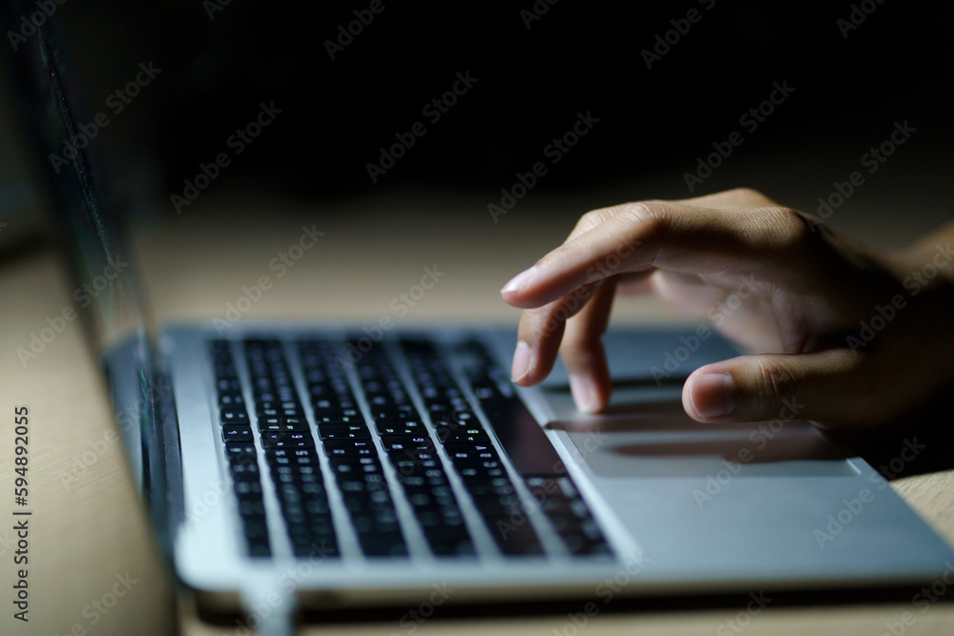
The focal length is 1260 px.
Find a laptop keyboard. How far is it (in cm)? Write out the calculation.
Position in the image: (393, 441)
Edges: (218, 407), (588, 507)
Span in the image = sqrt((588 - 218)**2 + (507 - 407)**2) = 383 px
Actual span ~ 11.8 cm
Distance = focal length * actual span / span in the image = 1260 * 11.8 / 383 = 38.8 cm
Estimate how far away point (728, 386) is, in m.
0.402
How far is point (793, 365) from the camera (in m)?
0.415
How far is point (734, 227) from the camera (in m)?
0.420
